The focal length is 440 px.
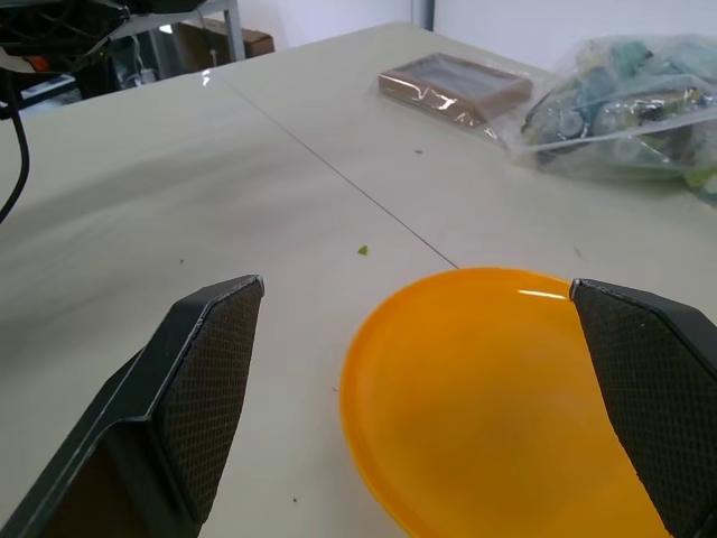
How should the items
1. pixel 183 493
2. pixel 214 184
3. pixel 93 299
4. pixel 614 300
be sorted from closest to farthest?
1. pixel 183 493
2. pixel 614 300
3. pixel 93 299
4. pixel 214 184

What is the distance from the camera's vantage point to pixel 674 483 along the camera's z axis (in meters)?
0.069

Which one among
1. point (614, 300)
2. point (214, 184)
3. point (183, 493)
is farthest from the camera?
point (214, 184)

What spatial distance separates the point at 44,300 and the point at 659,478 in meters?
0.399

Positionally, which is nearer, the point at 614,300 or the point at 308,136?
the point at 614,300

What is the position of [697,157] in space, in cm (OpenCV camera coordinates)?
(30.5, -9.9, 38.5)

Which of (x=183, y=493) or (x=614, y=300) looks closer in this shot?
(x=183, y=493)

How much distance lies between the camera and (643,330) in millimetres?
76

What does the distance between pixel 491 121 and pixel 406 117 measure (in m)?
0.116

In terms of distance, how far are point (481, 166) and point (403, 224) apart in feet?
0.464

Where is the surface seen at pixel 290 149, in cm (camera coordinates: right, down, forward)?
(-7.2, -14.0, 51.9)

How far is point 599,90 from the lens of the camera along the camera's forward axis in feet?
1.303

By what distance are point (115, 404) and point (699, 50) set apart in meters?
0.524

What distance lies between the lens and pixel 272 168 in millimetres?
488

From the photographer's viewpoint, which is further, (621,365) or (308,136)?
(308,136)

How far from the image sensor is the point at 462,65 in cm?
59.0

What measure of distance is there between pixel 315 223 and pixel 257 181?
0.101m

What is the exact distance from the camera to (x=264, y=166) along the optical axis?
492 mm

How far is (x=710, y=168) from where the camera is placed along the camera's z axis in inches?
15.55

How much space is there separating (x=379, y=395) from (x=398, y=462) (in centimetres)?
4.3

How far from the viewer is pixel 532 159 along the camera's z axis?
466 mm

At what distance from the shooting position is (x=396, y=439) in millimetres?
251

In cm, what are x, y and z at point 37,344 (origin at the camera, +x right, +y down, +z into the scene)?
(-22.5, 5.4, 31.2)
